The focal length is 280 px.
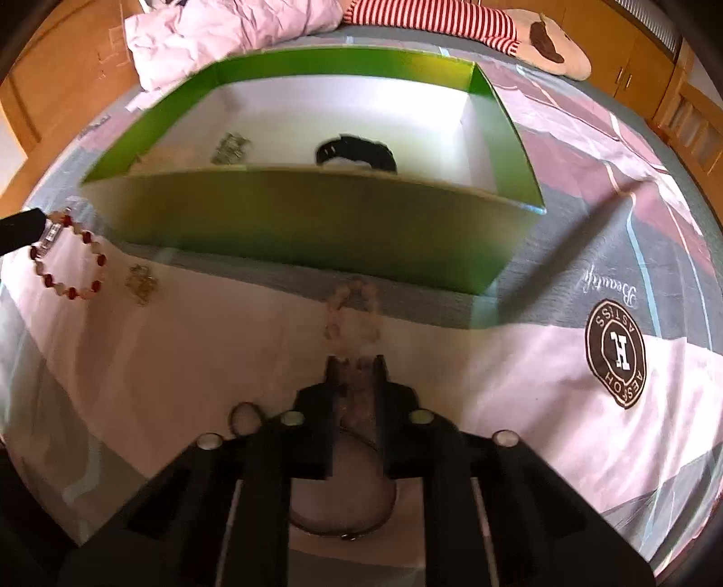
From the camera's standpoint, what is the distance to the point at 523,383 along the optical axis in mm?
127

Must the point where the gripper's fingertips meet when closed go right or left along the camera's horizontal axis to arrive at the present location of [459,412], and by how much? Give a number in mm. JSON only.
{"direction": "right", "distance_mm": 49}

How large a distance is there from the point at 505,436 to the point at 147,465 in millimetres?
177

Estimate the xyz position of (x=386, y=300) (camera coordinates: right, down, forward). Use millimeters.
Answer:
(16, 3, 148)

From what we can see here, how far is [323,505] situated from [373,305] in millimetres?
106

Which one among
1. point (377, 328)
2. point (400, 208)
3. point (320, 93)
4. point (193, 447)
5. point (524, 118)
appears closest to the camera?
point (193, 447)

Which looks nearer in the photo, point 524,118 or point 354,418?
point 354,418

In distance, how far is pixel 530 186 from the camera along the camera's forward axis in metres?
0.10

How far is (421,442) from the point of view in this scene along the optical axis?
6.9 centimetres

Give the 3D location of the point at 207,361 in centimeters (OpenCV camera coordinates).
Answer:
(-8.1, 3.6, 13.2)

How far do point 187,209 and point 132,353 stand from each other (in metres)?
0.10

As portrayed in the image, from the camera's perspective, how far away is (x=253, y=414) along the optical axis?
0.12m

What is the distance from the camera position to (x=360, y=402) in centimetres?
12.4

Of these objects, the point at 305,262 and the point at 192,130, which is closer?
the point at 305,262

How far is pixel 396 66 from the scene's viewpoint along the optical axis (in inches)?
7.58

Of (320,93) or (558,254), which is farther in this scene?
(320,93)

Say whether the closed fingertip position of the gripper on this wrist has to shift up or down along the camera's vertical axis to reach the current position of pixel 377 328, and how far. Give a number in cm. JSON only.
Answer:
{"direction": "up", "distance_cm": 1.9}

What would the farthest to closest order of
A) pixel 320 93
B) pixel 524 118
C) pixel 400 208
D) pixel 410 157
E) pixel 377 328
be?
pixel 524 118, pixel 320 93, pixel 410 157, pixel 377 328, pixel 400 208

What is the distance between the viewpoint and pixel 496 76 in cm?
34.0

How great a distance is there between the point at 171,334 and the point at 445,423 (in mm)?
152

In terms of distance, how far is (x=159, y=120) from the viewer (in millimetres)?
166

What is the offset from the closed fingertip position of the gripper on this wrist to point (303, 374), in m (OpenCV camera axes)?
(-0.027, 0.003, 0.002)

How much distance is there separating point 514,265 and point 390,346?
98 millimetres

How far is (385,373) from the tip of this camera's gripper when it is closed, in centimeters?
2.7

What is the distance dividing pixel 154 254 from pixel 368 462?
19.5 cm

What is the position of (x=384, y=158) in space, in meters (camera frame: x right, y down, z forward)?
(0.019, -0.094, 0.176)

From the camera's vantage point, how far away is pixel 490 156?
149 mm
